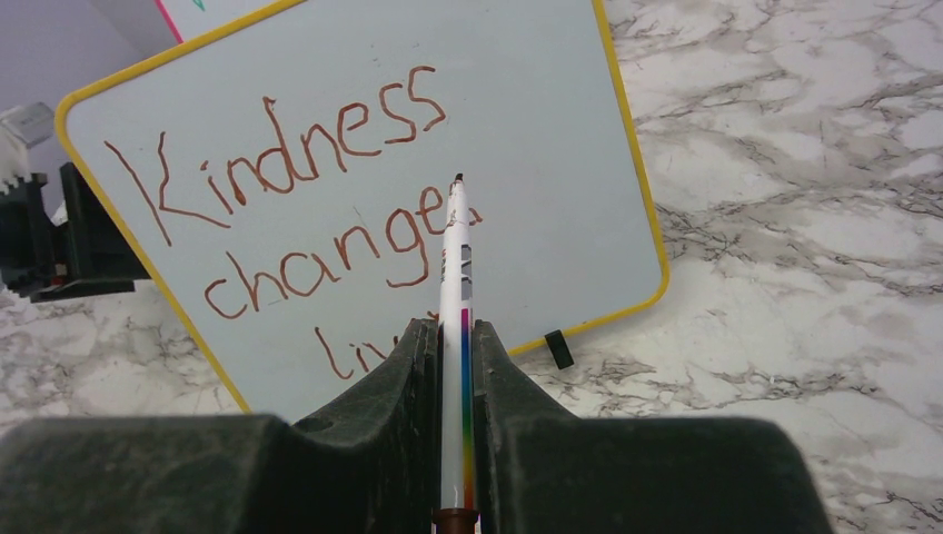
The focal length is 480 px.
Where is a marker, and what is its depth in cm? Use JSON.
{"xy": [453, 350], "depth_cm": 13.2}
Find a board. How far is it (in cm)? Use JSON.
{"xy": [269, 149], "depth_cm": 31.1}
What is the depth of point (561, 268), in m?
0.350
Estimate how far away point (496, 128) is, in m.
0.313
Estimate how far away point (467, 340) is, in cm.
13.5
